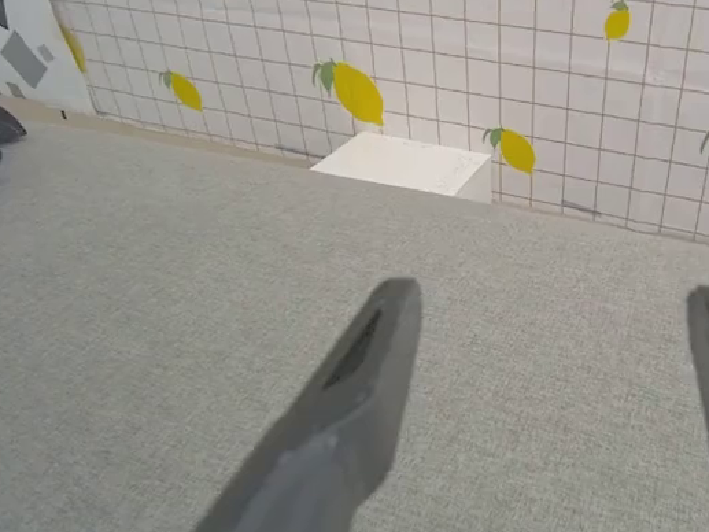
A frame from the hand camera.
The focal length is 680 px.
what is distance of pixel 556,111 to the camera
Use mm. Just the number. 885
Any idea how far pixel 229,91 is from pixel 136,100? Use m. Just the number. 0.227
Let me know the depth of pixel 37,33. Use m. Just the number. 1.359
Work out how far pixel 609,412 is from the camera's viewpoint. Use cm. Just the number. 26.9
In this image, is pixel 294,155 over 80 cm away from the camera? yes
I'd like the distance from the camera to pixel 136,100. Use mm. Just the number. 1335
